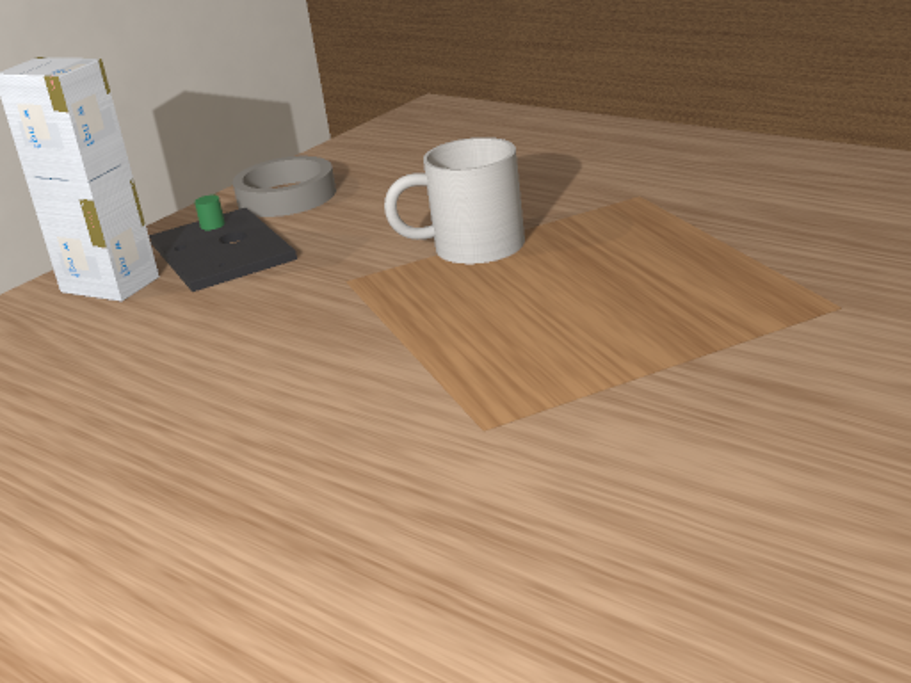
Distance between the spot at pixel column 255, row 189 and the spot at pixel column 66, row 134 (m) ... 0.223
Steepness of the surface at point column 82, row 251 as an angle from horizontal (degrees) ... 90
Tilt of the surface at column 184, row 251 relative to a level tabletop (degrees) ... 1
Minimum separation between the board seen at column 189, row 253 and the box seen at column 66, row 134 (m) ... 0.014
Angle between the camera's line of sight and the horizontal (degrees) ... 28
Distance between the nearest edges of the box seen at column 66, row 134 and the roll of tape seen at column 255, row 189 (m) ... 0.134
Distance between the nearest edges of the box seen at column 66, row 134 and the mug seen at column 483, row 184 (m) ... 0.202
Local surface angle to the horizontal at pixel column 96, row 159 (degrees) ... 90
